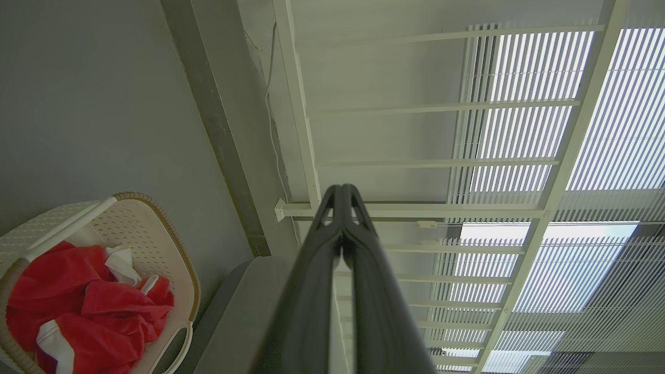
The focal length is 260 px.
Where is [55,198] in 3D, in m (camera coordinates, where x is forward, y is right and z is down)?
(0.367, -0.422, 0.031)

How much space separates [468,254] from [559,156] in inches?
20.25

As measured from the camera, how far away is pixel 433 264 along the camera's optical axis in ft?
3.73

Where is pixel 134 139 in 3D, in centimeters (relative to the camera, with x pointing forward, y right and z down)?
(50.4, -40.0, -7.7)

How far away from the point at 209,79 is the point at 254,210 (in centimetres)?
42.6

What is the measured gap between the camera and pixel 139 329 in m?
0.37

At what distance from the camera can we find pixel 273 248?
996 millimetres

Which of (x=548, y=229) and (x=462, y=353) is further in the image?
(x=462, y=353)

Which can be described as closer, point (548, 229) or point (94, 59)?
point (94, 59)

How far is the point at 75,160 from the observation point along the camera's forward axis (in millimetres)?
398

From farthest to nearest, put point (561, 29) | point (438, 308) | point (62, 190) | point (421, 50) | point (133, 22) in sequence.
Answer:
point (438, 308) > point (421, 50) > point (561, 29) > point (133, 22) > point (62, 190)

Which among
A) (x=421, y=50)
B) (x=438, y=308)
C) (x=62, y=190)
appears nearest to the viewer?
(x=62, y=190)

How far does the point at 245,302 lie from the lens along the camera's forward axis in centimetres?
62.3

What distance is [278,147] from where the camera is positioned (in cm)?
109.5

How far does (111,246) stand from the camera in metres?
0.42

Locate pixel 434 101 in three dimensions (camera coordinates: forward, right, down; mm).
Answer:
(951, 387, -288)

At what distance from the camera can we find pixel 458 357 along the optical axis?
1382mm

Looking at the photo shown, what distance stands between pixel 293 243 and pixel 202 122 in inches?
28.52

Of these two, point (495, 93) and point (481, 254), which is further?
point (481, 254)

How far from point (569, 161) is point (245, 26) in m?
1.10

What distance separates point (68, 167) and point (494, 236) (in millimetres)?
1284

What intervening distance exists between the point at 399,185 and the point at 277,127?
1.904ft

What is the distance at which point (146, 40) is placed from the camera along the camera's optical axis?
0.53 m
